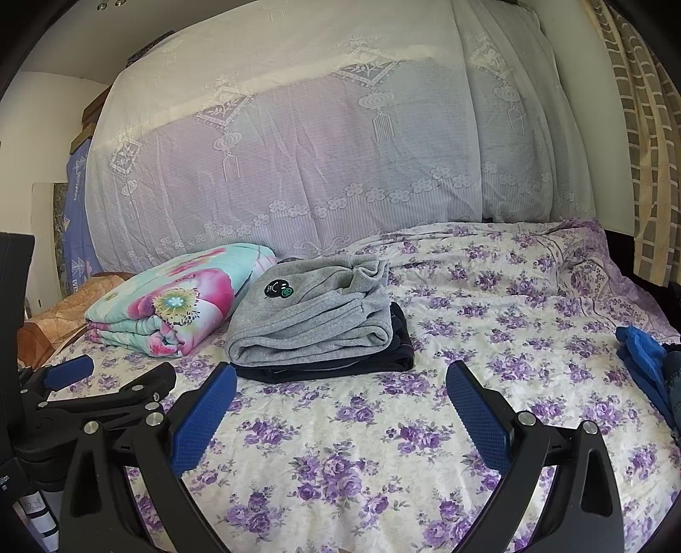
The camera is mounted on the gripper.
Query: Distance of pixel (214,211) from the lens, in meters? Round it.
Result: About 0.71 meters.
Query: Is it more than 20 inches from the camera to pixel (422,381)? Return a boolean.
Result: false
